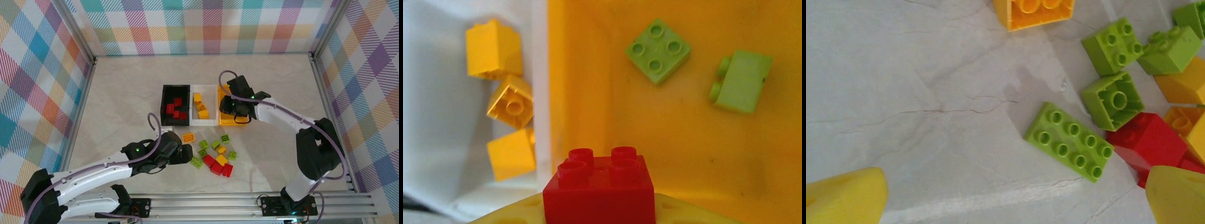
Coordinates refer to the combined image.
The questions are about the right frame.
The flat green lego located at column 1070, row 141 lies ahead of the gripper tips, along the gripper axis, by 3.1 in.
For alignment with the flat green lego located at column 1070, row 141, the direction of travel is right.
